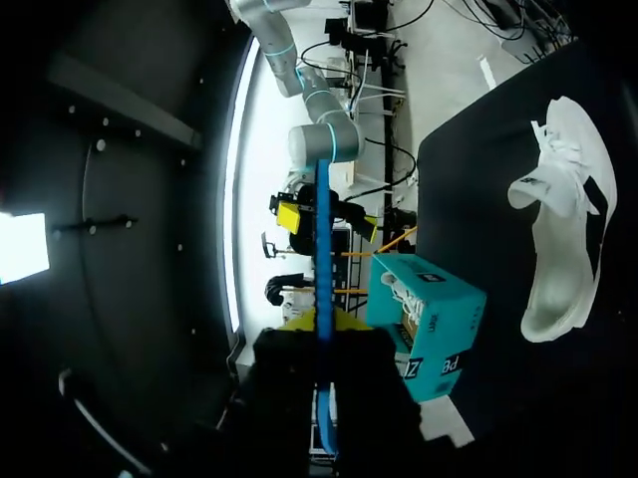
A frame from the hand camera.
The photo places point (240, 313) at a depth of 3.47 m.
By my estimate, point (274, 180) is 3.17 m from the camera.
Point (392, 89) sits 2.61 m from the camera.
In this photo, of point (463, 308) and point (358, 266), the more distant one is point (358, 266).
The depth of point (341, 158) is 0.42 m.
The camera is separated from point (177, 222) by 2.79 m.
